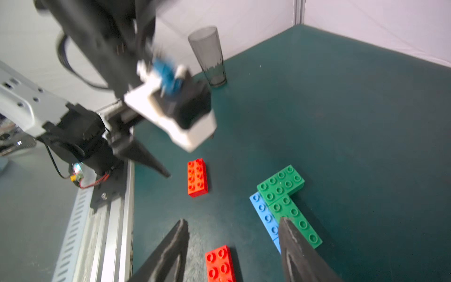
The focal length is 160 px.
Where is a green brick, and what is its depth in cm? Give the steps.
Pixel: (285, 182)
Opposite edges: (262, 197), (299, 174)
Size in pixels = √((299 − 262)² + (197 − 174)²) = 44 px
True size ≈ 6.7 cm
Depth = focal length × true size ÷ size in pixels = 160 × 6.7 ÷ 44 = 24.4 cm
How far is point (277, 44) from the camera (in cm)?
62.8
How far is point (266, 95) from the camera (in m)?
0.442
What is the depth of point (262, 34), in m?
0.694
